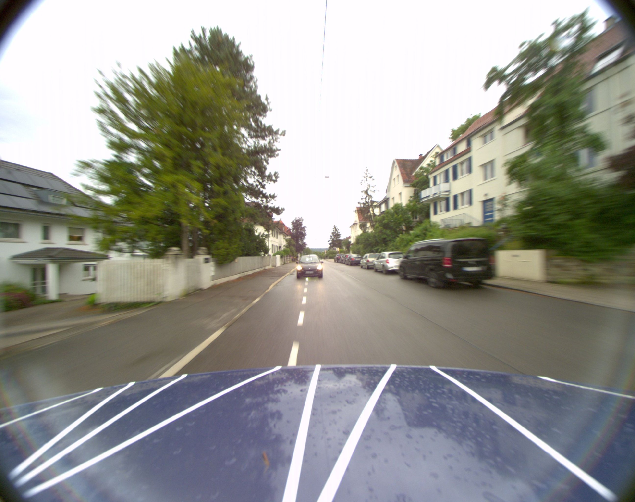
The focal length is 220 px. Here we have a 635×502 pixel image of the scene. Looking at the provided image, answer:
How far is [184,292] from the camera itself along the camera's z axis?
7.76 m

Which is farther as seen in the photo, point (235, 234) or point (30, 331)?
point (235, 234)

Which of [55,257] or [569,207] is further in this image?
[55,257]

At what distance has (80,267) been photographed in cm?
1809

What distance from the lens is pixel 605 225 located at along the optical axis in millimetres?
8601

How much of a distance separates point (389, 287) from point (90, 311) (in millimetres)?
12560

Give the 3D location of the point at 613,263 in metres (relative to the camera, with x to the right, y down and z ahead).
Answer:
(10.38, 0.34, 7.86)

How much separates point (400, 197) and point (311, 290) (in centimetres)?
3033

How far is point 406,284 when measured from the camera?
34.0 ft

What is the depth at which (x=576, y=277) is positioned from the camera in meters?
8.01

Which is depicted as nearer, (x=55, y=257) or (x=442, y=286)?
(x=442, y=286)

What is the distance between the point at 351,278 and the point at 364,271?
158 inches

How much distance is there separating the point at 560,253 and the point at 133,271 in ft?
48.2

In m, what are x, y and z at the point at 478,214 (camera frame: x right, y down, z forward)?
(13.33, -3.24, 18.59)

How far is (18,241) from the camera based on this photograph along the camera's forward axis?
14.9 m

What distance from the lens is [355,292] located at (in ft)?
28.9

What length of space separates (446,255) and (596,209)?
517 cm

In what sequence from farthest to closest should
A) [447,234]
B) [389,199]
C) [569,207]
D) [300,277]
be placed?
[389,199]
[447,234]
[300,277]
[569,207]

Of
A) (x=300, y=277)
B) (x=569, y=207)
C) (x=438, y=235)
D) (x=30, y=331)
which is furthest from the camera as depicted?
(x=438, y=235)

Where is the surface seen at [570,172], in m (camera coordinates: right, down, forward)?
(11.63, -3.73, 10.30)

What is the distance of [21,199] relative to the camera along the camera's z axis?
608 inches

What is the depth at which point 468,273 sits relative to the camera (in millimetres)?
7801

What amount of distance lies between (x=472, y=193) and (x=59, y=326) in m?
26.2
